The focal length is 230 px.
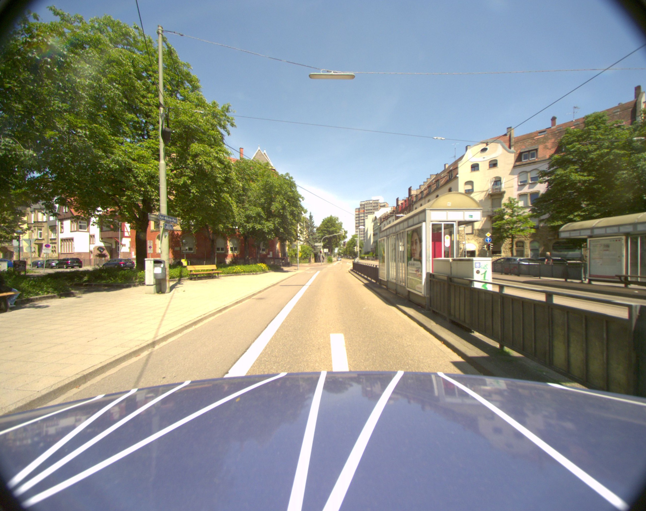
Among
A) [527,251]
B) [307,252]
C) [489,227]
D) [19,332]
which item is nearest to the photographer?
[19,332]

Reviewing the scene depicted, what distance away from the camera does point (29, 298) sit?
671 cm

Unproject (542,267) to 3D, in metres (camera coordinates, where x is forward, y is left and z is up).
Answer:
(12.86, -12.37, -0.51)

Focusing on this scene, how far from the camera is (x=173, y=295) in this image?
9112 mm

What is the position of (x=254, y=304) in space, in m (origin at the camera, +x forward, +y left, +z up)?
(8.25, 2.52, -1.67)

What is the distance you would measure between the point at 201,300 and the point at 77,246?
51464mm

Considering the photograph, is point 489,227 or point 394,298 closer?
point 394,298

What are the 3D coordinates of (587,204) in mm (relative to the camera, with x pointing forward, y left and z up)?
(18273, -21193, 4322)

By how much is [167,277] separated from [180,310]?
258cm

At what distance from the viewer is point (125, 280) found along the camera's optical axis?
10573 millimetres

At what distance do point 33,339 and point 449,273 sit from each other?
8222mm

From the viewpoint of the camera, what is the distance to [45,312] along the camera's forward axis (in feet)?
19.8

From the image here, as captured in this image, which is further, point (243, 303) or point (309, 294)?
point (309, 294)

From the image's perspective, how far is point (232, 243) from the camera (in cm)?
3638

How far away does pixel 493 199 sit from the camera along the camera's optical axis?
1434 inches

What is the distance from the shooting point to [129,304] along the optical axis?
7293 mm

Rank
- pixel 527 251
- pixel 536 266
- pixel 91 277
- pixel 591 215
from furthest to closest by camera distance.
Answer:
pixel 527 251 → pixel 591 215 → pixel 536 266 → pixel 91 277

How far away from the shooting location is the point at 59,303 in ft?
23.3

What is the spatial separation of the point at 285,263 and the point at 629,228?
36.8 meters

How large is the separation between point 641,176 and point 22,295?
3225cm

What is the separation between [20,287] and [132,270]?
21.9ft

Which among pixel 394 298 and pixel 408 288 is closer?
pixel 408 288

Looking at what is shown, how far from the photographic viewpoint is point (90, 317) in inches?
227
